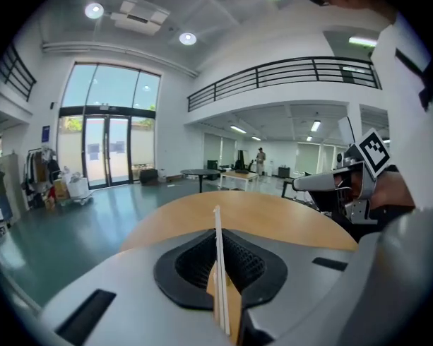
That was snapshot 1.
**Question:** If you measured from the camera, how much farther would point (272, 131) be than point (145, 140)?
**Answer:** 1.34 m

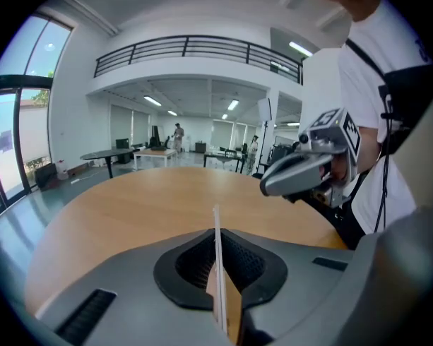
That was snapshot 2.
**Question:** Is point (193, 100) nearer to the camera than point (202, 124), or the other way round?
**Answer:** point (193, 100)

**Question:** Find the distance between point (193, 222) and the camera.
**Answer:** 0.25 m

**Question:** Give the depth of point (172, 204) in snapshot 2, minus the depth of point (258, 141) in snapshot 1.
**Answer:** -5.93 m

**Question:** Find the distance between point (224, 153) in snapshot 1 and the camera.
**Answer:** 6.42 m

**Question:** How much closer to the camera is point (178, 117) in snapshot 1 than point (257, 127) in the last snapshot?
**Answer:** 0.63 m

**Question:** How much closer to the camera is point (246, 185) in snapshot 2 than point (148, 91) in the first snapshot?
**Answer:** 2.46 m

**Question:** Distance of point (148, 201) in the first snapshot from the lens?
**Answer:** 2.11 m

